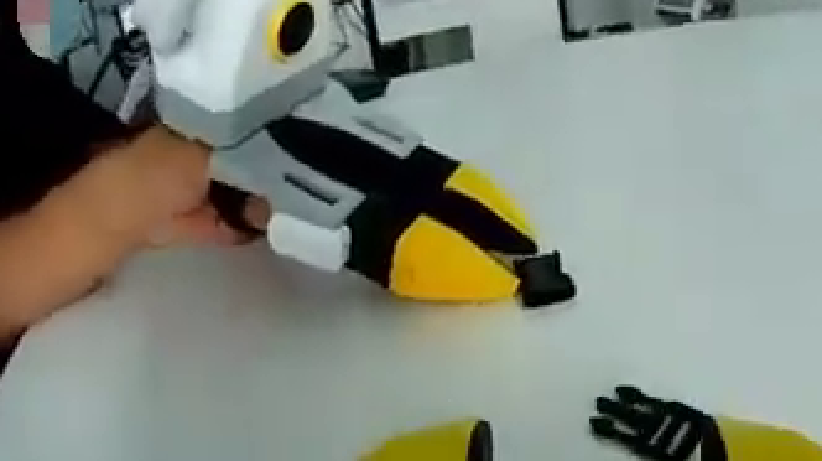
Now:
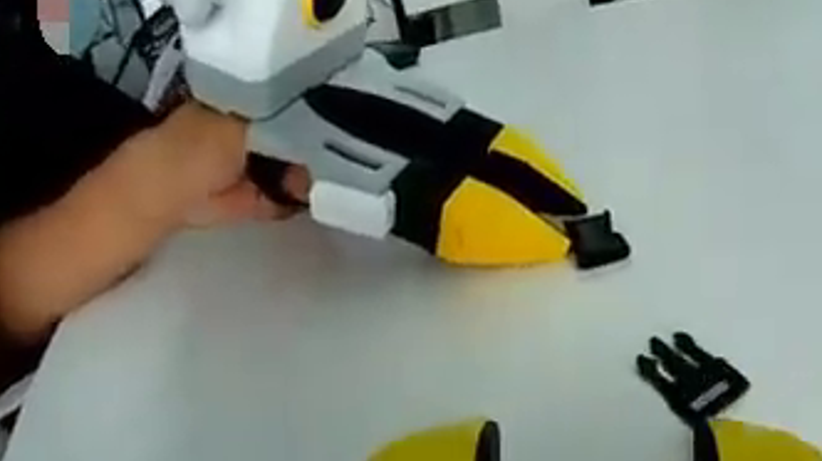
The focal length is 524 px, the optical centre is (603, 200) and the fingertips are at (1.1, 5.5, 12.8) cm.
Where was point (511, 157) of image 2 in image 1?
[464, 195]
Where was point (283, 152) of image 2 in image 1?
[244, 182]
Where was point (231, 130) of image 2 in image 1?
[195, 156]
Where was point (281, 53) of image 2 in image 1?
[246, 84]
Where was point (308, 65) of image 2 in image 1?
[272, 97]
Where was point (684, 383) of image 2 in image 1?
[643, 430]
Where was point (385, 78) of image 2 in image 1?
[346, 111]
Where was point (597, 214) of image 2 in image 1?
[547, 254]
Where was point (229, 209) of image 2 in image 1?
[191, 231]
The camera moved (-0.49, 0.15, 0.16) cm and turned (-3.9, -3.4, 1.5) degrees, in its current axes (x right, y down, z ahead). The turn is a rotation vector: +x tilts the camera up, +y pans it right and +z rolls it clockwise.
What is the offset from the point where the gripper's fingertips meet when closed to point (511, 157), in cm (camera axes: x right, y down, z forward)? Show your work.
In image 1: (464, 195)
Lens distortion: too large to triangulate
Depth ≈ 21.7 cm
Right of the camera = (x − centre x) × depth / focal length = (511 − 603) × 21.7 / 524 = -3.8 cm
Down from the camera = (y − centre y) × depth / focal length = (157 − 200) × 21.7 / 524 = -1.8 cm
From the fingertips = (right, down, depth) − fingertips = (-3.8, -1.8, 21.7) − (1.1, 5.5, 12.8) = (-4.9, -7.3, 8.9) cm
Is that point where the fingertips would close? no
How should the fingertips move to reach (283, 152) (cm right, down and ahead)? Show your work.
In image 1: (244, 182)
Lens distortion: too large to triangulate
Depth ≈ 16.9 cm
Right of the camera ≈ -12.0 cm
Down from the camera ≈ -1.8 cm
From the fingertips = (right, down, depth) − fingertips = (-12.0, -1.8, 16.9) − (1.1, 5.5, 12.8) = (-13.1, -7.3, 4.1) cm
Is that point where the fingertips would close? no
